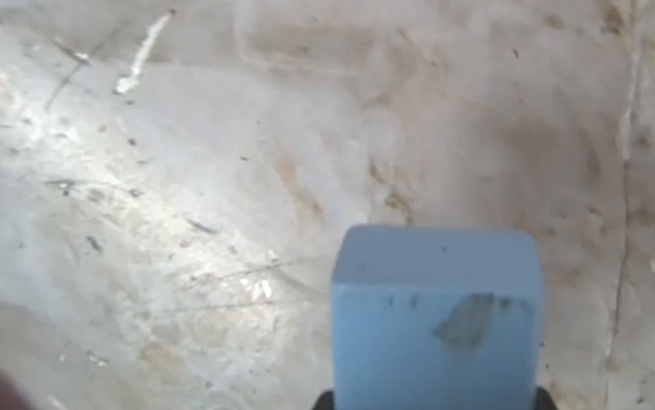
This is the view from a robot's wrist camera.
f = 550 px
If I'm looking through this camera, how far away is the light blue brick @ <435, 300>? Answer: 0.074 m.
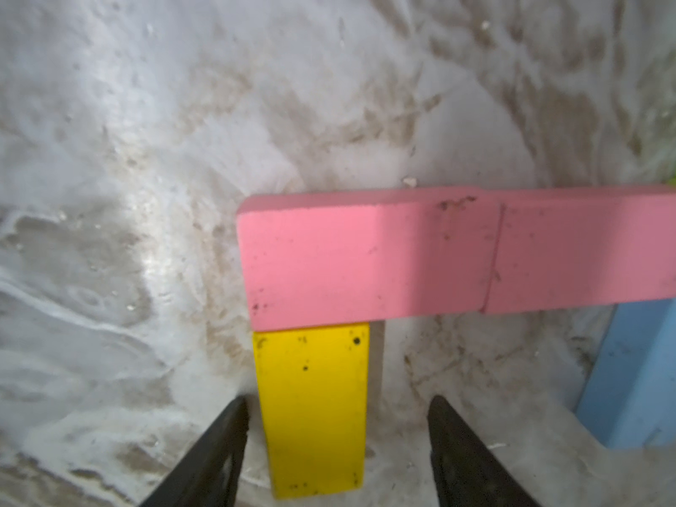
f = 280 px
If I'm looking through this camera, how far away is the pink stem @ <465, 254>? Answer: 0.069 m.
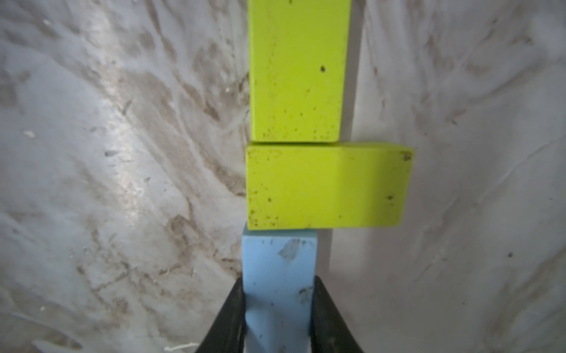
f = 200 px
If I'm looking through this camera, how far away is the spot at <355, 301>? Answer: 0.105 m.
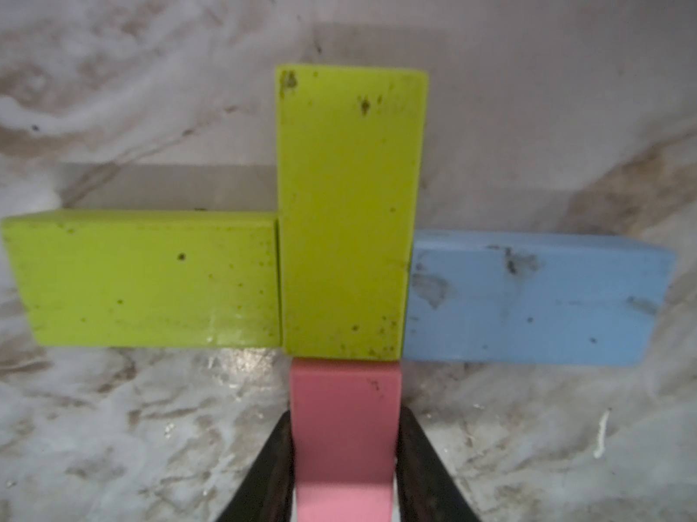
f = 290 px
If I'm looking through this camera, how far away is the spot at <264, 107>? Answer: 0.070 m.
